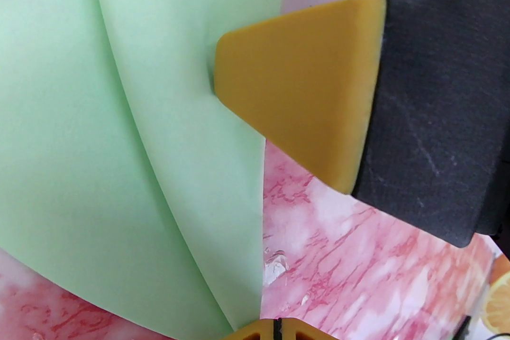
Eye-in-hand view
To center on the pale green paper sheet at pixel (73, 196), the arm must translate left.
